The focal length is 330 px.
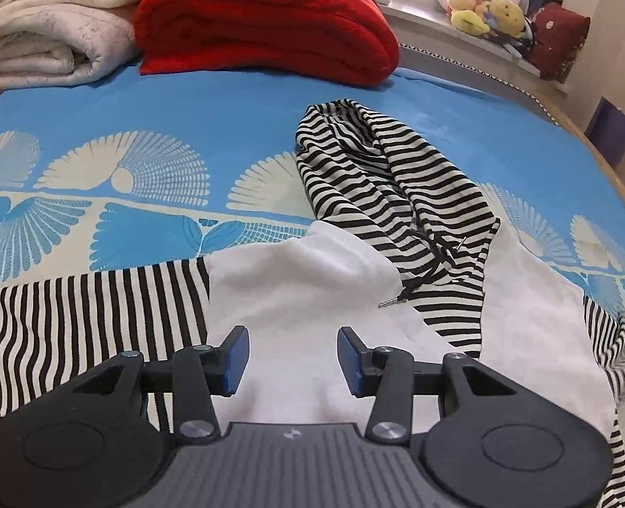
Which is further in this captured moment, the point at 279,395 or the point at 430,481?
the point at 279,395

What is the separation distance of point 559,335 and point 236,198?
18.39 inches

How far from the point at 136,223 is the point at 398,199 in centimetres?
32.2

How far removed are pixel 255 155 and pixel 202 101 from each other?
0.20 metres

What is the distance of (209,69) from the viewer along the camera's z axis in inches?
24.15

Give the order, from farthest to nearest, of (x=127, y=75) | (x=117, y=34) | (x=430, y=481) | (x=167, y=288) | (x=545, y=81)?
1. (x=545, y=81)
2. (x=127, y=75)
3. (x=117, y=34)
4. (x=167, y=288)
5. (x=430, y=481)

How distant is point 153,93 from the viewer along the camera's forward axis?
0.53m

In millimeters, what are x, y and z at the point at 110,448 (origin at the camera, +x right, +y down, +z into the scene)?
(-39, 38, 46)

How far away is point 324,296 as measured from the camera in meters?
0.31

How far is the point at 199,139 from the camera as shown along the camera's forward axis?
1.478 ft

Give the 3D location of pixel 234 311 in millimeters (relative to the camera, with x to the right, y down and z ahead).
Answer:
(-67, 50, 277)

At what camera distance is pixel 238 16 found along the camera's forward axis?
516 millimetres

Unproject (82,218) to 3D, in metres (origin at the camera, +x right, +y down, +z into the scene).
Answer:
(-0.276, -0.044, 0.325)

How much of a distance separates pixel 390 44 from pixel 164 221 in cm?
60.2

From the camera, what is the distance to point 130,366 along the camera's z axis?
8.1cm

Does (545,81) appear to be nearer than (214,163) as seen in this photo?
No

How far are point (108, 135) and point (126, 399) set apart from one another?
0.51 meters

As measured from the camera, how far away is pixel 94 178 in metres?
0.37

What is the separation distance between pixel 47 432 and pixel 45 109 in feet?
2.40

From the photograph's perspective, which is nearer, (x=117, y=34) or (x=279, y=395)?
(x=279, y=395)

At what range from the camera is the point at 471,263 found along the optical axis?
0.37 meters

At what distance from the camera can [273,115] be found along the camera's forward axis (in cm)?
52.4

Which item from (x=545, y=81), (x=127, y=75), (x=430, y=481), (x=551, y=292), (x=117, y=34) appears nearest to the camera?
(x=430, y=481)
